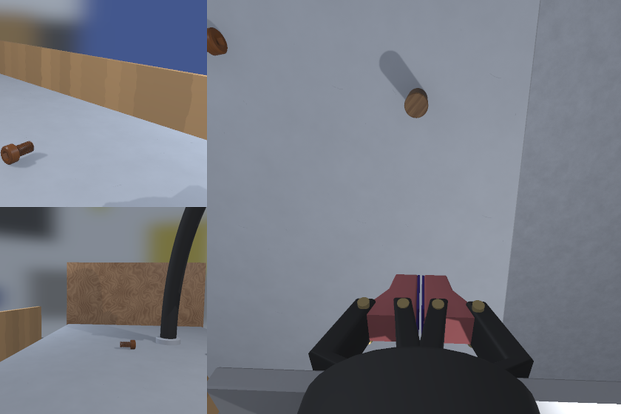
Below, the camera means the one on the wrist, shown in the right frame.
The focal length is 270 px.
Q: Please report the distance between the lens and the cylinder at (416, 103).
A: Approximately 332 mm.
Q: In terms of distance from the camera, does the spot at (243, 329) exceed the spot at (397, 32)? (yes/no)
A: Yes.
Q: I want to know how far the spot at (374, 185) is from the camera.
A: Approximately 471 mm.
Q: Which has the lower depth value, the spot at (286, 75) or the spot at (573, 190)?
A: The spot at (286, 75).
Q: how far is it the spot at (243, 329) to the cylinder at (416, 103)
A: Approximately 670 mm.
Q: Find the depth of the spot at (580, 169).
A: Approximately 1340 mm.
